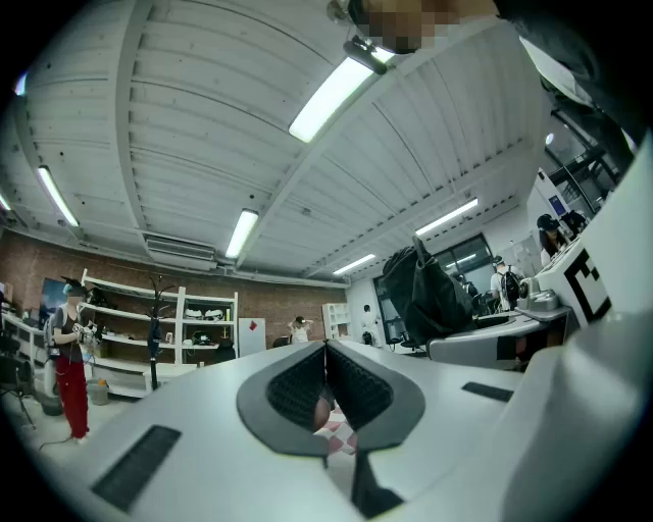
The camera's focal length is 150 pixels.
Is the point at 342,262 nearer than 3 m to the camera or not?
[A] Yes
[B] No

B

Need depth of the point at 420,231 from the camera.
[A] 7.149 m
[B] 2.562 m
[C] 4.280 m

B

